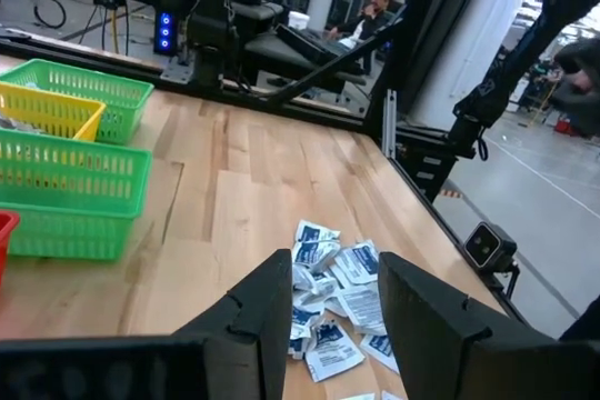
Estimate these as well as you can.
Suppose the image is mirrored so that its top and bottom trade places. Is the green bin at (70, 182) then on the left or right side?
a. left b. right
a
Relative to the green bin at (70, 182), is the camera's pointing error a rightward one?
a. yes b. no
a
